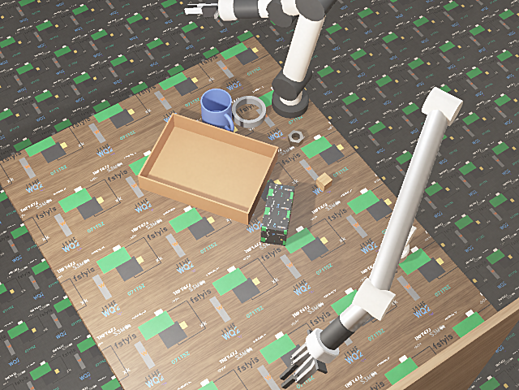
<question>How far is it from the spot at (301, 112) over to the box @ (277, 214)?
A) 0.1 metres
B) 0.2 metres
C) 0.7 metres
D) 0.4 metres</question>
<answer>D</answer>
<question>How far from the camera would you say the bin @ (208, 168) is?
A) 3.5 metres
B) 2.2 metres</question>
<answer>B</answer>
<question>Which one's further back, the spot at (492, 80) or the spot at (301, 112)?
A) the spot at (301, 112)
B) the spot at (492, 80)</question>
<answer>B</answer>
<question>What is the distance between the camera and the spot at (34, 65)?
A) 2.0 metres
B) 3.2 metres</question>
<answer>B</answer>
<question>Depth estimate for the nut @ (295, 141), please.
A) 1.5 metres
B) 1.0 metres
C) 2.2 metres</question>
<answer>C</answer>
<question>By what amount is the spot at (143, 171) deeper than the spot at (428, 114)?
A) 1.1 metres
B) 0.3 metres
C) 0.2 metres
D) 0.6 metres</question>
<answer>D</answer>
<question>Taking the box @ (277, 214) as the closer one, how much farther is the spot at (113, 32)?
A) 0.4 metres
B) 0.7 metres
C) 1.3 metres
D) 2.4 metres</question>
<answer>C</answer>
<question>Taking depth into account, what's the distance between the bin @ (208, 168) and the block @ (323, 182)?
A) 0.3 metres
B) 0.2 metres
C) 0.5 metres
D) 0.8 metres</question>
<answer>A</answer>
